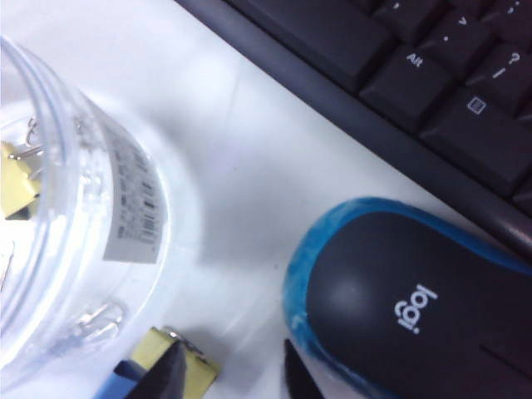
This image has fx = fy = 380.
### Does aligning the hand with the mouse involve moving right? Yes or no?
yes

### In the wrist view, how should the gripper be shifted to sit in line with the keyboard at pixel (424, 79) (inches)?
2.2 in right / 2.0 in up

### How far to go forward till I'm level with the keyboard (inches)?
2.4 in

